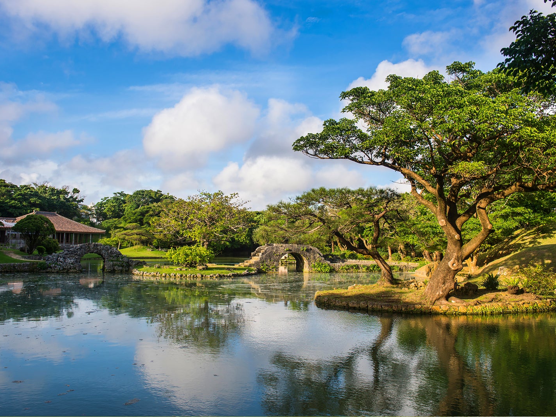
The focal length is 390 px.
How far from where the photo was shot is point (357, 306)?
14.3 metres

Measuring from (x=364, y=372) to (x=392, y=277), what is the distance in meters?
11.4

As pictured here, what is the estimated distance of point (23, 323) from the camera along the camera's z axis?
1117 centimetres

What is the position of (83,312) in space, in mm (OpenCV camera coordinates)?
(-6646, 3562, 13121)

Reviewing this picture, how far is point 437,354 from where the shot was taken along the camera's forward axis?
8.50 meters

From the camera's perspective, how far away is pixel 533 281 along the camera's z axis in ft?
49.2

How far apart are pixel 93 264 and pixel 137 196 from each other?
28700mm

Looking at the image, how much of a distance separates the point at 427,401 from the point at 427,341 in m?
3.85

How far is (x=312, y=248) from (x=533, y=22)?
2631cm

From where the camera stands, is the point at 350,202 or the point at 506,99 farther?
the point at 350,202

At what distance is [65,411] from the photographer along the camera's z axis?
5.49m

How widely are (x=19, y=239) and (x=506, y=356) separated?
46.6 m

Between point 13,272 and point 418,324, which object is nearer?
point 418,324

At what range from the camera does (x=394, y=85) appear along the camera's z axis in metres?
13.8

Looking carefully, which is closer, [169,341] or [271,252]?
[169,341]

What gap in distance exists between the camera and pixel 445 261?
43.4 feet

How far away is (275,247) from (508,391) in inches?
1051

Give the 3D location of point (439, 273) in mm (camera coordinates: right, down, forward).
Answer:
(5490, 2204, 13464)

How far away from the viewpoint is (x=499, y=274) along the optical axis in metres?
18.5

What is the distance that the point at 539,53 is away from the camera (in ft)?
28.1

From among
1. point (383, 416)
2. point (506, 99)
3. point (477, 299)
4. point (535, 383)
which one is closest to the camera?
point (383, 416)

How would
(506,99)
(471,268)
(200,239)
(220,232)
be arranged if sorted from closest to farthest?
(506,99)
(471,268)
(200,239)
(220,232)

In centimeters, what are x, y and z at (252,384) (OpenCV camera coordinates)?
(-45, 301, 667)
